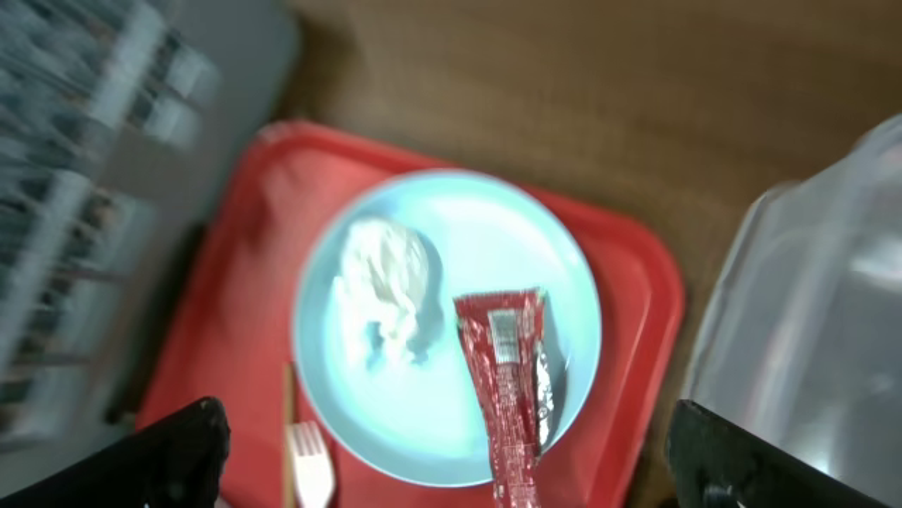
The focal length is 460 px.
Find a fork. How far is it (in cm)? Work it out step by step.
Position in the image: (312, 463)
Endpoints: (293, 468), (330, 462)
Size in pixels = sqrt((330 - 293)**2 + (468 - 462)**2) = 37 px
True size ~ 2.5 cm
Distance from the camera = focal length * true size / size in pixels = 460 * 2.5 / 37 = 31.1 cm
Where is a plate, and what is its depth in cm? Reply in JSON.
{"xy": [399, 411], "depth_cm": 28.6}
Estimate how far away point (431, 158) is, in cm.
31.0
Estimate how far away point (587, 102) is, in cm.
30.0
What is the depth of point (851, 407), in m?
0.25
